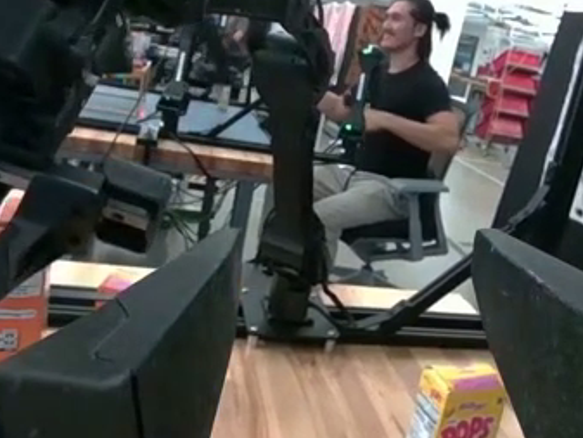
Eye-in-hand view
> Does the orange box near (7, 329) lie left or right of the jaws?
left
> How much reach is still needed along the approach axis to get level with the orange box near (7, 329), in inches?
6.9
